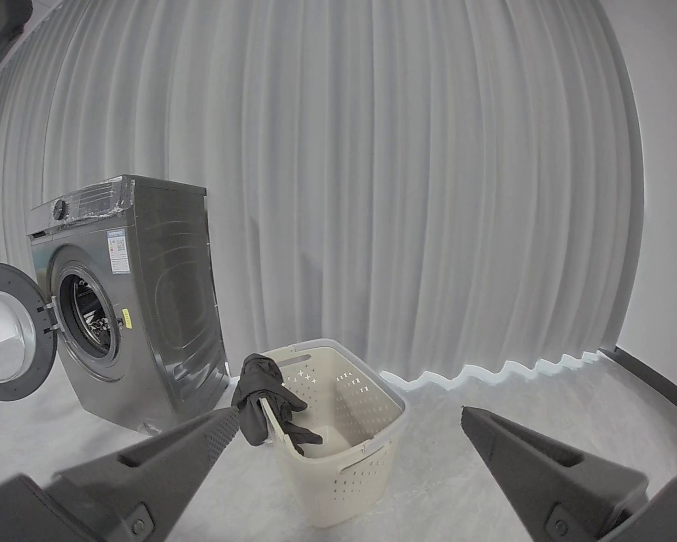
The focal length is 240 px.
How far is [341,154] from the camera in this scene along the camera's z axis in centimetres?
80.2

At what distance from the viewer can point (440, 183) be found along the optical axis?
31.33 inches

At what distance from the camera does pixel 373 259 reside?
0.859 m

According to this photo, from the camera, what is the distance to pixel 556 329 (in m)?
0.907

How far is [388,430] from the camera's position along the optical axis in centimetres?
36.0

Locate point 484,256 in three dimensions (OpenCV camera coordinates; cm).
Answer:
(56.6, -6.2, 84.0)

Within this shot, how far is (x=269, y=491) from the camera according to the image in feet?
1.620

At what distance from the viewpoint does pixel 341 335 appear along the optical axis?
95.0 cm

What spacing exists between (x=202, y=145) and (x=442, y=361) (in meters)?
1.385

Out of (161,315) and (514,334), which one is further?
(514,334)

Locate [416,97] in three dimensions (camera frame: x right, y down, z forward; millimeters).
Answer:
(274, -633, 740)

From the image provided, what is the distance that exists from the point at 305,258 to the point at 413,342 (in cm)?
55.0

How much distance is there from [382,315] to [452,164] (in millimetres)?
623

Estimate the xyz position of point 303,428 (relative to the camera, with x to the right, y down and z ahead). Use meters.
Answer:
(-0.116, 0.505, 0.671)

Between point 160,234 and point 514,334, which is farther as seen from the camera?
point 514,334

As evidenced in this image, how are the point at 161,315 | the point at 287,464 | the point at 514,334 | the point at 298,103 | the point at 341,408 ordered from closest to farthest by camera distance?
1. the point at 287,464
2. the point at 161,315
3. the point at 341,408
4. the point at 298,103
5. the point at 514,334

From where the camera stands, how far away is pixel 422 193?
2.695ft

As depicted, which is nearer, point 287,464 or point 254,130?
point 287,464

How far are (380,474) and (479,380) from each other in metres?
0.831

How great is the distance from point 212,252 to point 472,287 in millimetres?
1024

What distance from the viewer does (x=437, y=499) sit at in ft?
1.481

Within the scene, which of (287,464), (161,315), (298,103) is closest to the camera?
(287,464)

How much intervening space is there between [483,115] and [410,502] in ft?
4.229
